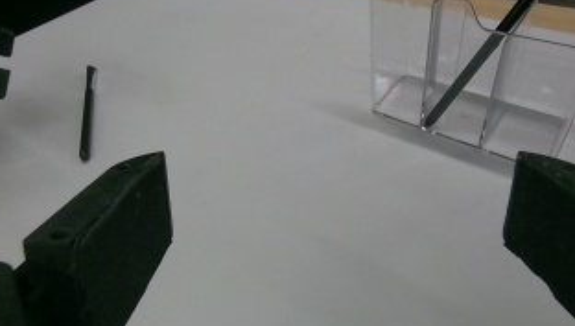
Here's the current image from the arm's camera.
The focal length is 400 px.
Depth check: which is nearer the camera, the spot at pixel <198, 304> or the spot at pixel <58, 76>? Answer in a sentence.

The spot at pixel <198, 304> is in front.

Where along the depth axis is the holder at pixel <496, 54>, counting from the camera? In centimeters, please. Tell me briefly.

Looks like 21.0 cm.

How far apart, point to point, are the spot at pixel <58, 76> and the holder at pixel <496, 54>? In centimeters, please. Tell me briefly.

Around 41.2 cm.

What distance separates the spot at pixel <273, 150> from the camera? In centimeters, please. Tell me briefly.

About 29.3 cm from the camera.

